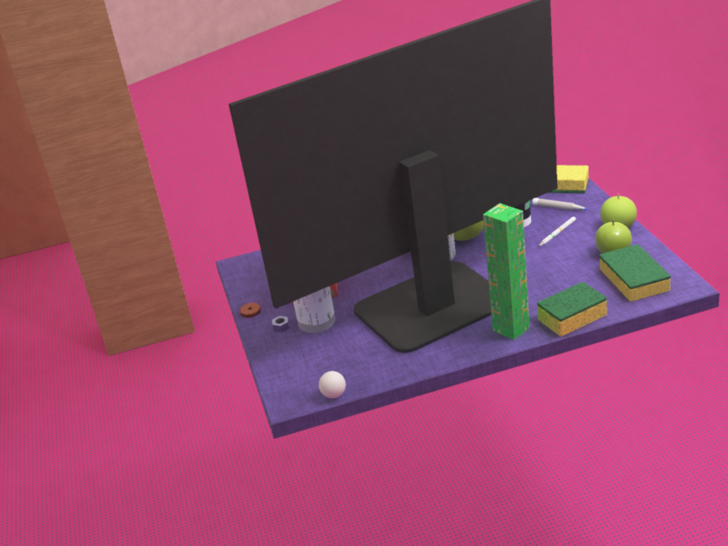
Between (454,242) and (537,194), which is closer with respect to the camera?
(537,194)

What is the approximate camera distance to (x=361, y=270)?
1582mm

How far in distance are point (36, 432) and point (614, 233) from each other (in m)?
1.795

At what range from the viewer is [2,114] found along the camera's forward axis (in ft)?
11.272

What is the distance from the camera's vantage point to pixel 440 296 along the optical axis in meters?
1.653

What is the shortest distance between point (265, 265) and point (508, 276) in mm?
359

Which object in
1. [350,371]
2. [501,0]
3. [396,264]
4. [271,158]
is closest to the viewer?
[271,158]

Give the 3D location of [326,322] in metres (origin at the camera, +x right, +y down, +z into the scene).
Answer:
(-0.061, 0.081, 1.674)

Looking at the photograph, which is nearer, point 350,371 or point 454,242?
point 350,371

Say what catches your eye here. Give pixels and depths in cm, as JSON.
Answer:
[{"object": "sponge", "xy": [572, 179], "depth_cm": 193.2}]

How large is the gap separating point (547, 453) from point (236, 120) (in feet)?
4.677

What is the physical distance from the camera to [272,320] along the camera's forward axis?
170.0 cm

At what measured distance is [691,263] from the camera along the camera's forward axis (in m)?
3.080

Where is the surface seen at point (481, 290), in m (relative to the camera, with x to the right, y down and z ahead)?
(0.194, 0.028, 1.699)

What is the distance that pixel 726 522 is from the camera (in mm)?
2234

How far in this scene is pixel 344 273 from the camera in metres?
1.568

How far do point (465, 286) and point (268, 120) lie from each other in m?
0.494

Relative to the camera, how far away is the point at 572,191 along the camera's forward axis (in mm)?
1944
